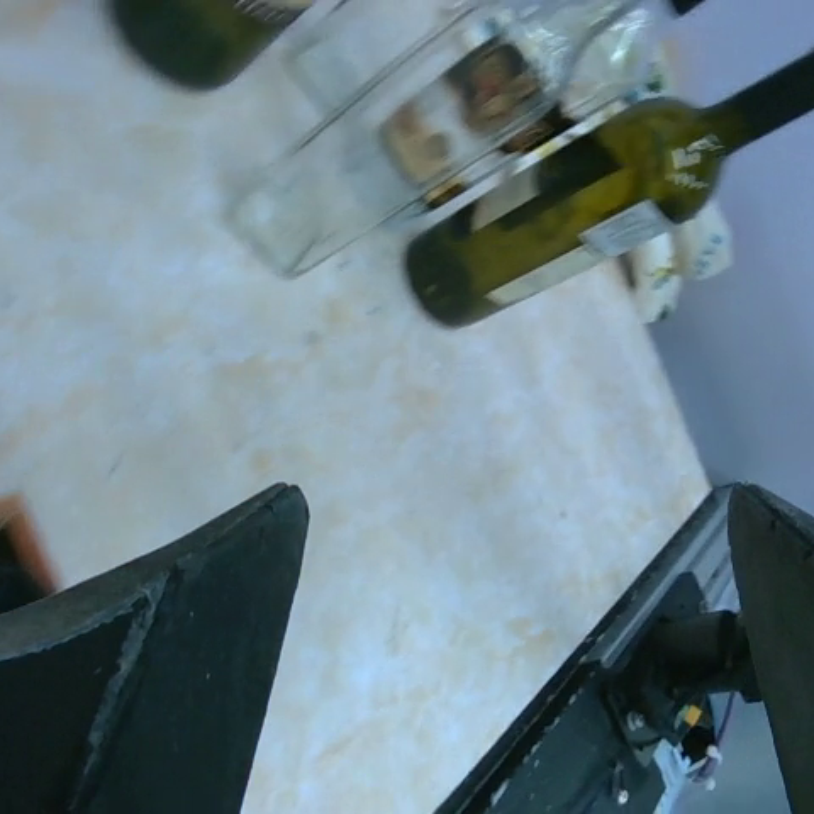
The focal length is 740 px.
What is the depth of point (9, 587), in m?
0.217
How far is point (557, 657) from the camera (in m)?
0.511
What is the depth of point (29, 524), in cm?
28.1
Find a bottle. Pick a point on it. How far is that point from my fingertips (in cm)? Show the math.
Where the fingertips would meet: pixel (513, 502), depth ≈ 14.9 cm
Bottle: pixel (624, 182), depth ≈ 41.2 cm
Forward = object depth − fingertip depth = 41.2 − 14.9 = 26.3 cm
Right of the fingertips ≈ 6.3 cm
Down from the fingertips ≈ -14.6 cm
Distance = √(forward² + right² + down²) = √(26.3² + 6.3² + (-14.6)²) = 30.7 cm
